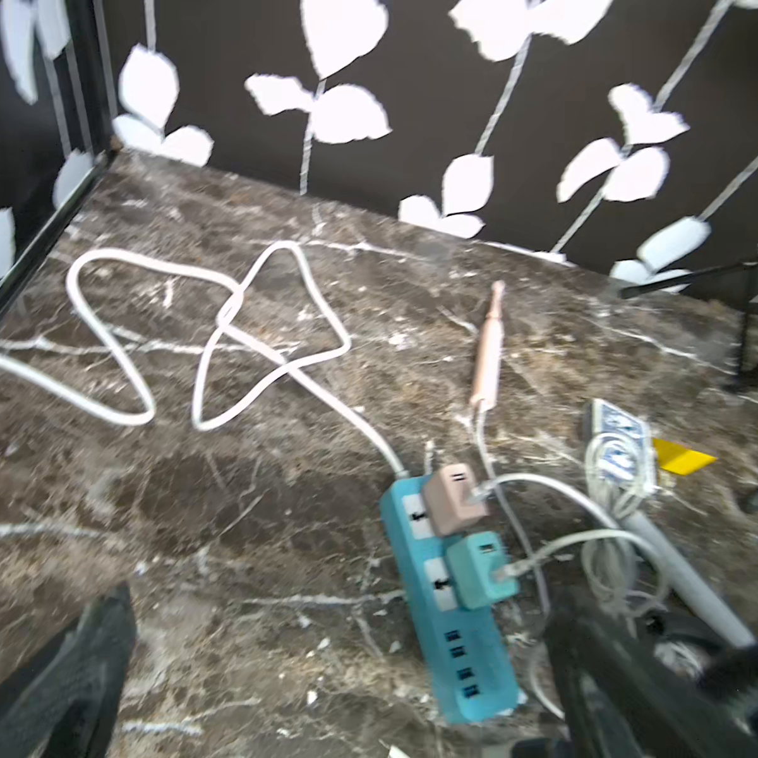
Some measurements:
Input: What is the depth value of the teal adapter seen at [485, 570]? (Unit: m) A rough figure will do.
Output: 0.29 m
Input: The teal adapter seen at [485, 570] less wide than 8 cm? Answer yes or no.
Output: Yes
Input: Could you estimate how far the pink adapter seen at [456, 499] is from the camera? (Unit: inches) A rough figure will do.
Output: 12 in
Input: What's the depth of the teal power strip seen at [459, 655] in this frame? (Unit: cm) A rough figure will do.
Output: 30 cm
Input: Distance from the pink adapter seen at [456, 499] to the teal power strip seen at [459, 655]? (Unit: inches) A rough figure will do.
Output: 4 in
